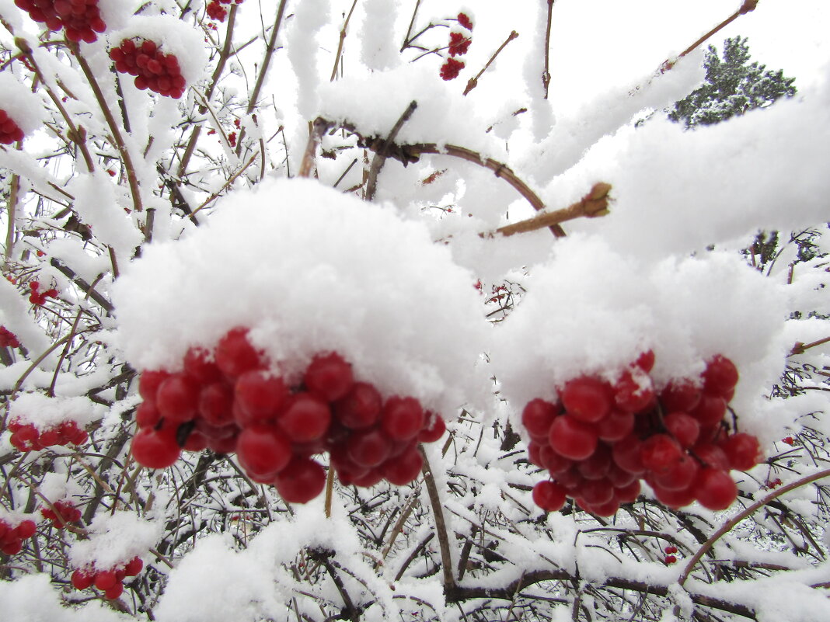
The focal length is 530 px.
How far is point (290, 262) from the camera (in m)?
0.091
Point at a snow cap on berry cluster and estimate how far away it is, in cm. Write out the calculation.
Position in the image: (309, 292)
Edge pixels: (127, 269), (483, 318)
Size in the image = √((483 - 127)² + (318 - 269)²) = 359 px
Real size ≈ 6.5 cm
Depth = focal length × real size / size in the image = 530 × 6.5 / 359 = 9.6 cm
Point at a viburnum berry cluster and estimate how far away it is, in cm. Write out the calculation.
Position in the image: (281, 419)
Edge pixels: (142, 402), (436, 439)
Size in the image = √((436 - 142)² + (439 - 402)²) = 296 px
Real size ≈ 5.4 cm
Depth = focal length × real size / size in the image = 530 × 5.4 / 296 = 9.7 cm
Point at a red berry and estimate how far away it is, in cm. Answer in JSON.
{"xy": [263, 450], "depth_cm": 8.9}
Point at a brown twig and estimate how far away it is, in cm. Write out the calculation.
Position in the image: (438, 522)
Edge pixels: (422, 447), (451, 586)
Size in the image = √((451 - 422)² + (586 - 447)²) = 142 px
Real size ≈ 5.1 cm
Depth = focal length × real size / size in the image = 530 × 5.1 / 142 = 19.0 cm
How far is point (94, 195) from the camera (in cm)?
24.1
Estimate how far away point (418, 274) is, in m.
0.099
